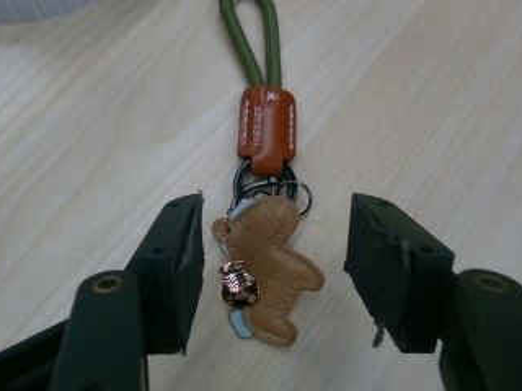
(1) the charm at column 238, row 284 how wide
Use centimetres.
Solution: About 1.3 centimetres.
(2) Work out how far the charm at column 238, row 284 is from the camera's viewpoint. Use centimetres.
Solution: Depth: 13.7 centimetres.
